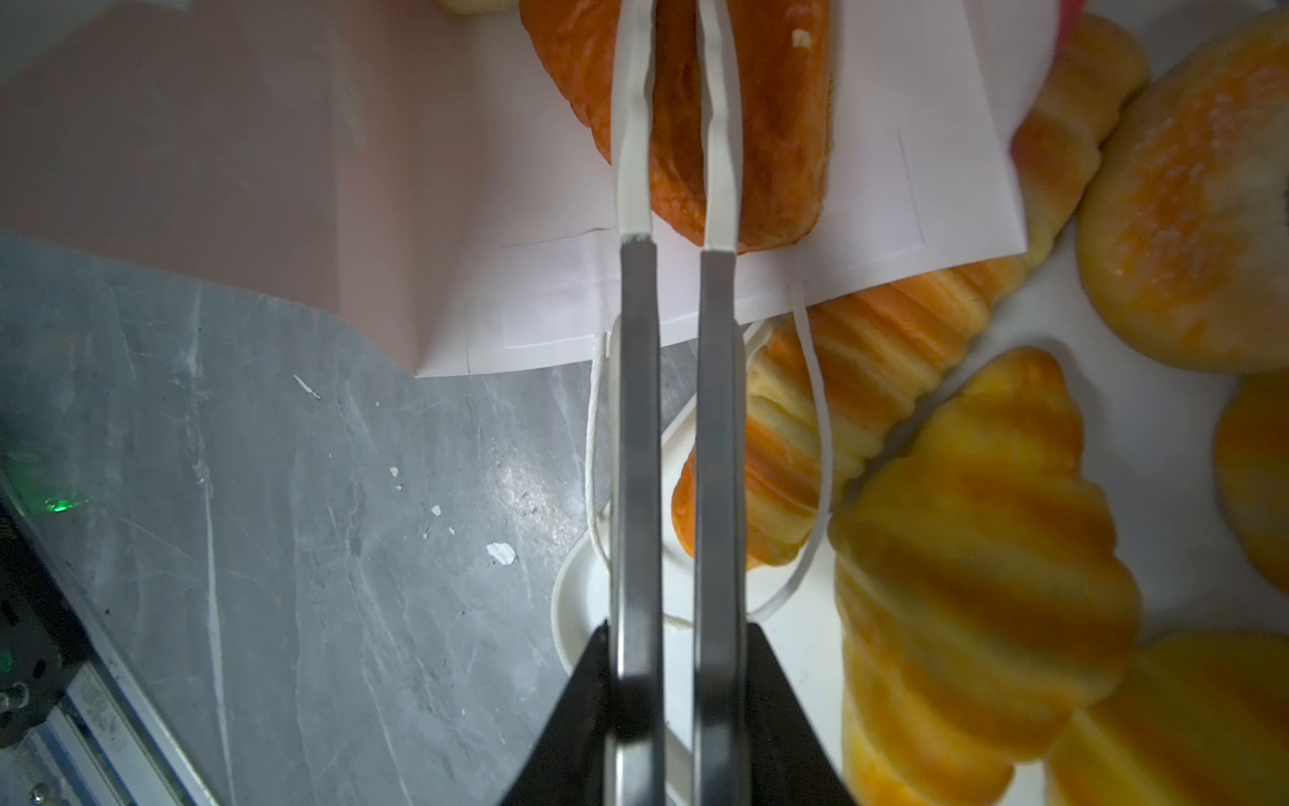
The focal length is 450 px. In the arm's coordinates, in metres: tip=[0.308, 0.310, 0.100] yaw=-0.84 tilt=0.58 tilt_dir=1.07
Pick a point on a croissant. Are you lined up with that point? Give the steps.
Croissant: pixel (987, 592)
Spot straight below the gripper: (669, 647)
Gap right in the image ~ 0.074 m
Gap up in the image ~ 0.003 m
Image right, in the arm's axes = (cos(yaw), sin(yaw)) = (cos(-0.84), sin(-0.84)) = (0.667, -0.745)
Image up, in the arm's axes = (-sin(yaw), cos(yaw)) = (0.745, 0.667)
Move = gap right * image right + gap up * image up = 0.074 * (0.667, -0.745) + 0.003 * (0.745, 0.667) = (0.052, -0.053) m
Target = tip + move = (0.308, 0.310) + (0.052, -0.053) = (0.360, 0.257) m
Distance to move = sqrt(0.052**2 + (-0.053)**2) = 0.074 m
Lined up (within 0.02 m)? 0.074 >= 0.02, so no
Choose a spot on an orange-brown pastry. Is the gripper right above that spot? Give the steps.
Orange-brown pastry: pixel (1183, 222)
Spot straight below the gripper: (669, 647)
Gap right in the image ~ 0.130 m
Gap up in the image ~ 0.093 m
Image right, in the arm's axes = (cos(yaw), sin(yaw)) = (cos(-0.84), sin(-0.84)) = (0.667, -0.745)
Image up, in the arm's axes = (-sin(yaw), cos(yaw)) = (0.745, 0.667)
Move = gap right * image right + gap up * image up = 0.130 * (0.667, -0.745) + 0.093 * (0.745, 0.667) = (0.156, -0.035) m
Target = tip + move = (0.308, 0.310) + (0.156, -0.035) = (0.464, 0.275) m
Distance to move = sqrt(0.156**2 + (-0.035)**2) = 0.160 m
Lined up (within 0.02 m)? 0.160 >= 0.02, so no
